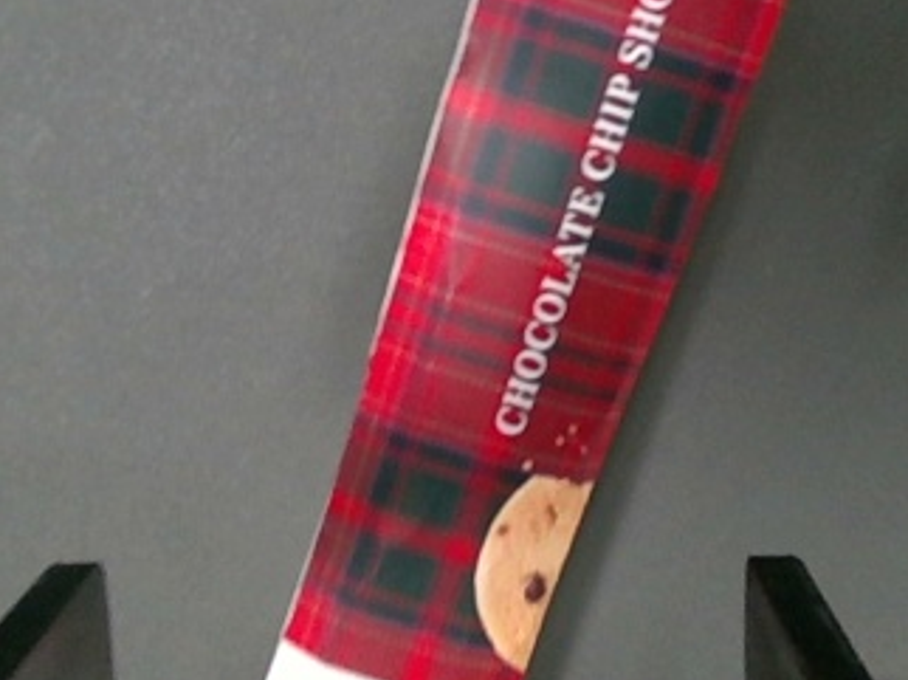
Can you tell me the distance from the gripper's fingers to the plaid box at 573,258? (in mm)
53 mm

